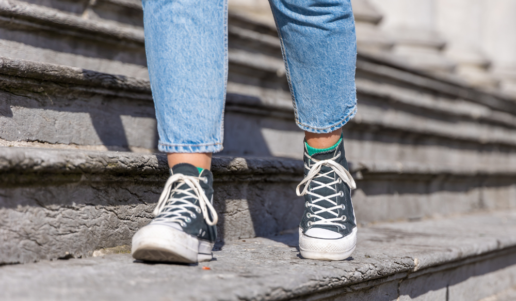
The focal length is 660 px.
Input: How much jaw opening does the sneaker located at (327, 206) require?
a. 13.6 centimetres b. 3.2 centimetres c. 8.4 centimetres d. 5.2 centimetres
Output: c. 8.4 centimetres
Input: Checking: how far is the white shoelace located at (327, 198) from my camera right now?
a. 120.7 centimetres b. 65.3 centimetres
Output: a. 120.7 centimetres
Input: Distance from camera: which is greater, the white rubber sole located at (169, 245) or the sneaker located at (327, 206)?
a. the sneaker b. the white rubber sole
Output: a. the sneaker
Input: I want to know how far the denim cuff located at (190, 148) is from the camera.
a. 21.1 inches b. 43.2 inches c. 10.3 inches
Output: b. 43.2 inches
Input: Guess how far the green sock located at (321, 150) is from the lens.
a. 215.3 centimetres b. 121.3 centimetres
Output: b. 121.3 centimetres
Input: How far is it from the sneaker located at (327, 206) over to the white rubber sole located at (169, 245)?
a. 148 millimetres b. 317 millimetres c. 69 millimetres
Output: b. 317 millimetres
